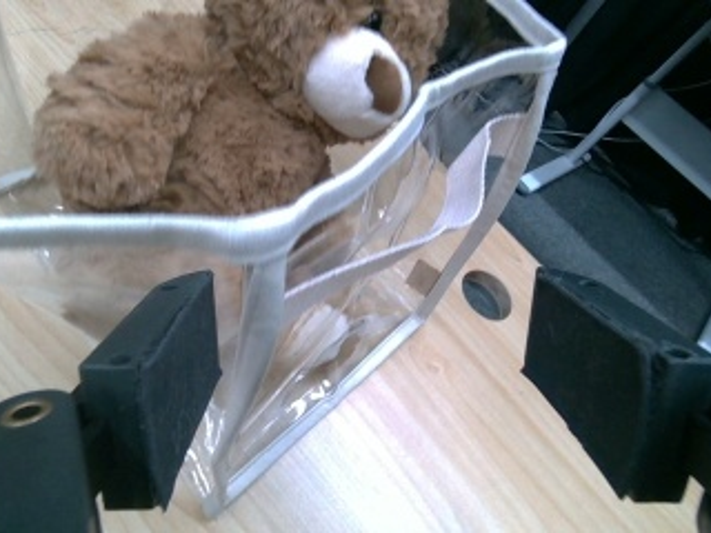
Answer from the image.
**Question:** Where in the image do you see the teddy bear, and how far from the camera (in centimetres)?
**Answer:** <198, 123>, 23 cm

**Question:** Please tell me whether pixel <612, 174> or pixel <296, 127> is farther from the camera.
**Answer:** Pixel <612, 174>.

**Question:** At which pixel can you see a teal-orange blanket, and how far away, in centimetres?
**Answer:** This photo doesn't show any teal-orange blanket.

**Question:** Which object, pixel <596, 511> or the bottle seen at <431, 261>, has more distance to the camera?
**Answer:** The camera can't see the bottle from here.

